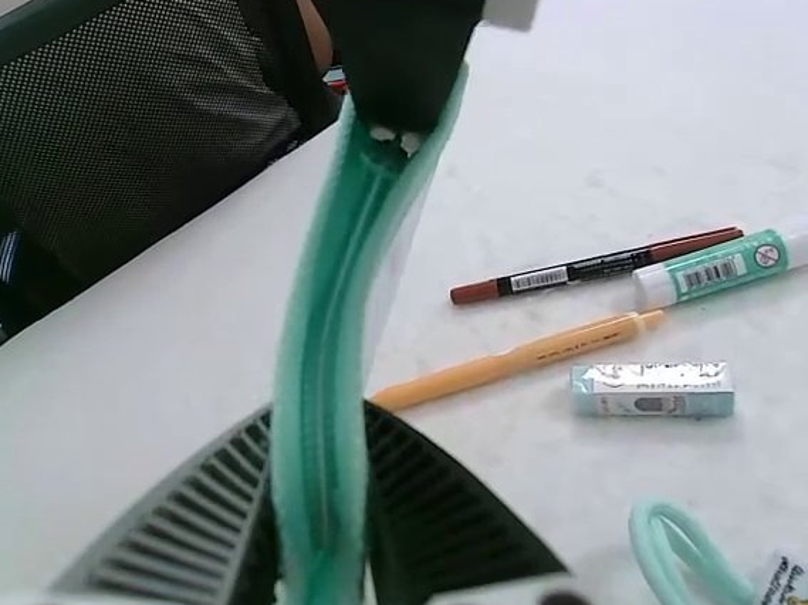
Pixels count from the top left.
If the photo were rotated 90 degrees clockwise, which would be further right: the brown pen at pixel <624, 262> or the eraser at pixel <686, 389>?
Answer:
The brown pen.
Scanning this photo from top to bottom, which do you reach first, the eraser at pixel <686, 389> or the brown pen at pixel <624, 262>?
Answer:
The brown pen.
